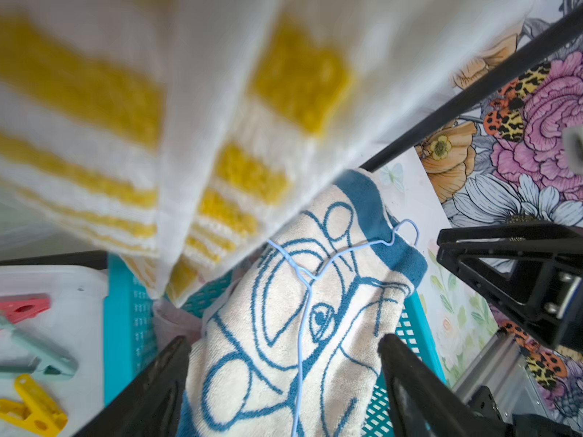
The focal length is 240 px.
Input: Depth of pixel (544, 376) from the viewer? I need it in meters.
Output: 0.612 meters
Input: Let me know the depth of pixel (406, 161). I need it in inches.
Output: 26.6 inches
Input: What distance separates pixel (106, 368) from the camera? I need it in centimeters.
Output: 17.1 centimeters
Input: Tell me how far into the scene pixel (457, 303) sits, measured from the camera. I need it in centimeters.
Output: 57.4 centimeters
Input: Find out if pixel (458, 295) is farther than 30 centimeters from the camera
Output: Yes
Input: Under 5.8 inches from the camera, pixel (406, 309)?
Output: No
